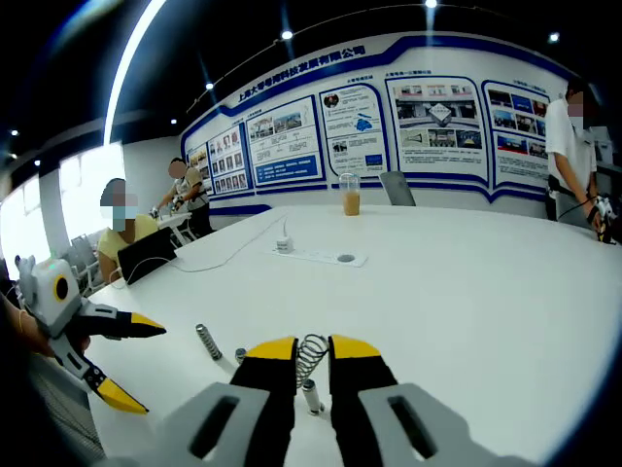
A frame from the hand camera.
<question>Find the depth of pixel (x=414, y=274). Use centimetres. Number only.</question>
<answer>35.9</answer>
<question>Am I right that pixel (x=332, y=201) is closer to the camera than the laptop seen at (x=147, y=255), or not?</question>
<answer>No.</answer>
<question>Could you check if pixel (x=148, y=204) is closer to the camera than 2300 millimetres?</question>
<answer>No.</answer>
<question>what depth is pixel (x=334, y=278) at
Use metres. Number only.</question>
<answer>0.392</answer>
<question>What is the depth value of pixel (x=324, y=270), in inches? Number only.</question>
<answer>16.8</answer>
